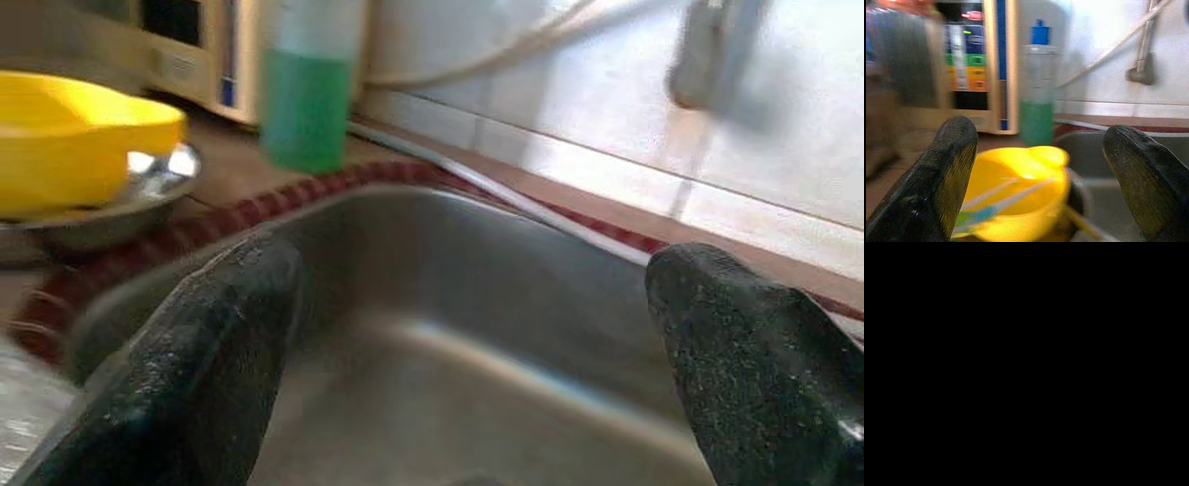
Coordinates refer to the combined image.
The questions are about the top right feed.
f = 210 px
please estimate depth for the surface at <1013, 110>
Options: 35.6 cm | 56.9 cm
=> 35.6 cm
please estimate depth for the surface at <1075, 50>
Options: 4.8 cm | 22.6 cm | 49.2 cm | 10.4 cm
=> 49.2 cm
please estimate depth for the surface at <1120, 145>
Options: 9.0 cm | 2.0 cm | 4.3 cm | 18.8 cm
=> 9.0 cm
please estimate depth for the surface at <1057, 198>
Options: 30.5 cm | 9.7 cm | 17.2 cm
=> 17.2 cm
